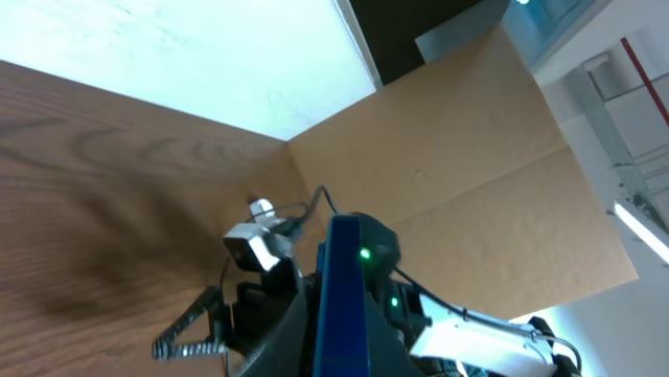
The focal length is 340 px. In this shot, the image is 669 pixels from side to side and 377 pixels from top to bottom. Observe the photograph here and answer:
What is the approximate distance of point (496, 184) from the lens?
101.4 centimetres

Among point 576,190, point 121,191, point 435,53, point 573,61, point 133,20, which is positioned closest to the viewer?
point 133,20

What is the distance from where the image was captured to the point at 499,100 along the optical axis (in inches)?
39.56

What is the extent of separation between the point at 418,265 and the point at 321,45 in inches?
28.45

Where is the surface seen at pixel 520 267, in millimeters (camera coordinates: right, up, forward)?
(541, -232, 997)

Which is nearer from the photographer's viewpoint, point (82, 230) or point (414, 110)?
point (82, 230)

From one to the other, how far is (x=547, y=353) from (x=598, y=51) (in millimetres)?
3106

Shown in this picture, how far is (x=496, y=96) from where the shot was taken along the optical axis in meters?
1.01

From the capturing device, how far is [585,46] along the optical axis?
2400 millimetres

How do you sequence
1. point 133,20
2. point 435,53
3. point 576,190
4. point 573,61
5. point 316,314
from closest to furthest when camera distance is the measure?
point 316,314 → point 133,20 → point 576,190 → point 435,53 → point 573,61

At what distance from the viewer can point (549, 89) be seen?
3.22 metres

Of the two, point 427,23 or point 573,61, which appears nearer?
point 427,23

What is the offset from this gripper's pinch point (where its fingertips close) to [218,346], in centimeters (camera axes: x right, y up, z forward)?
(-11.4, -11.9, 23.4)

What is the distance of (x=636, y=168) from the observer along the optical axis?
9.142 ft

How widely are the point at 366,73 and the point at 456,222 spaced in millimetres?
521

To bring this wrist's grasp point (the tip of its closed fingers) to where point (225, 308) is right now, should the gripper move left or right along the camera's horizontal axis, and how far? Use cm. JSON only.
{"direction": "left", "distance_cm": 11.1}

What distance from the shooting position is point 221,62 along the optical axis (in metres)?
0.58

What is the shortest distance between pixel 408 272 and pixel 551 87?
3060mm

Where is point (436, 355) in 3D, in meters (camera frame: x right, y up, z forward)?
(0.113, -0.189, 0.382)

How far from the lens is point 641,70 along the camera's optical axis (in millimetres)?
2439

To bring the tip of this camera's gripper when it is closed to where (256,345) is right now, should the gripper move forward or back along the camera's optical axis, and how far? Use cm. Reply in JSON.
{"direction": "forward", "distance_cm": 23.2}

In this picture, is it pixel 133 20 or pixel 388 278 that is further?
pixel 133 20

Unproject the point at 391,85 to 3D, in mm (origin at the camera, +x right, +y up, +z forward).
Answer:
(177, 334, 1098)

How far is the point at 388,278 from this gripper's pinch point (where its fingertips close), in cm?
27.9

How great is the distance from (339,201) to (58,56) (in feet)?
2.77

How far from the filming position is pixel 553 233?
0.97 m

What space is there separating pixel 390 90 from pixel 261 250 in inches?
35.76
